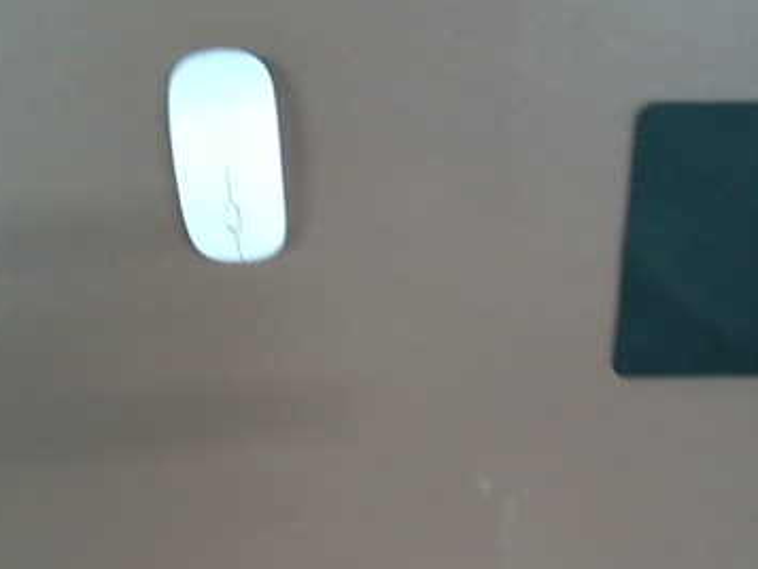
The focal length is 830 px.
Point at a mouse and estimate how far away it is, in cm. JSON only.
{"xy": [224, 100], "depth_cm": 44.2}
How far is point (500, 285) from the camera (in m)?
0.489
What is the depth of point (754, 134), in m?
0.457
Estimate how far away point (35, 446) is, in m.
0.527
